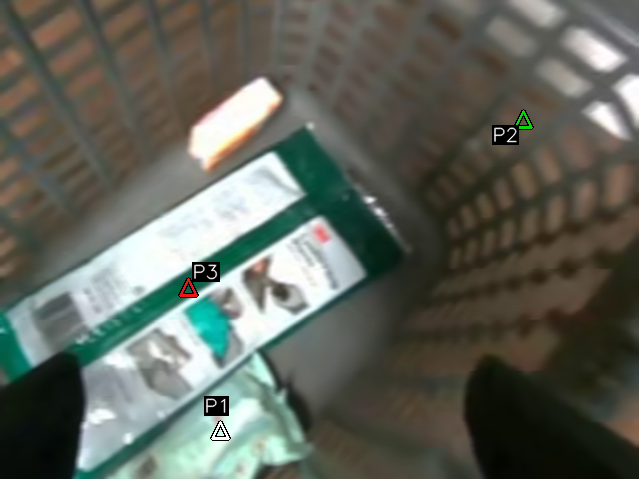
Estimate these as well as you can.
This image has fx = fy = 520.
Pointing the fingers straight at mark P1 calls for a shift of thirty-four millimetres left and two hundred twenty-two millimetres down.
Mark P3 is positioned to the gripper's left.
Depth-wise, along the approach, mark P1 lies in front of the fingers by one hundred seventy-four millimetres.
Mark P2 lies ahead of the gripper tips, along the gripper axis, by two hundred twenty millimetres.
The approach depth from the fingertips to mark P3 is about two hundred forty-nine millimetres.
